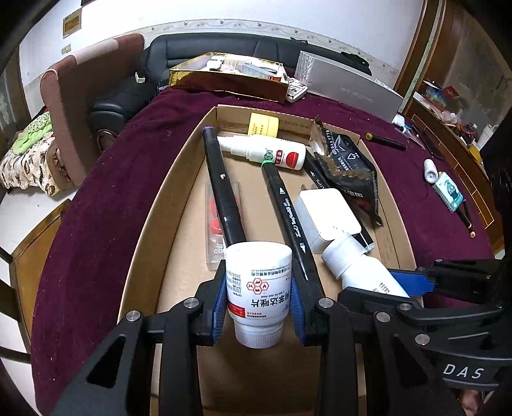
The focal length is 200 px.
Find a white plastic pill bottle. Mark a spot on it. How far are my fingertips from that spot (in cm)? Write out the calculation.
Where the fingertips would meet: pixel (256, 268), depth ≈ 13.1 cm
White plastic pill bottle: pixel (258, 268), depth ≈ 8.4 cm
Ahead = object depth - fingertip depth = 8.4 - 13.1 = -4.7 cm
Right of the fingertips ≈ 0.1 cm
Down from the fingertips ≈ -1.2 cm
Straight-line distance = sqrt(ahead^2 + right^2 + down^2) = sqrt((-4.7)^2 + 0.1^2 + (-1.2)^2) = 4.9 cm
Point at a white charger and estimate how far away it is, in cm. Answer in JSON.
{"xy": [324, 214], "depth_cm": 15.0}
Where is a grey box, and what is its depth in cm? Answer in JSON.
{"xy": [328, 78], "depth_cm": 36.6}
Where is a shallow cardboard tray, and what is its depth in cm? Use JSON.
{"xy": [244, 380], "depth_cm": 9.3}
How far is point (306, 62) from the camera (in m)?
0.37
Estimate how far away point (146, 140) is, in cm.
20.3
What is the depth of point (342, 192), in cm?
17.6
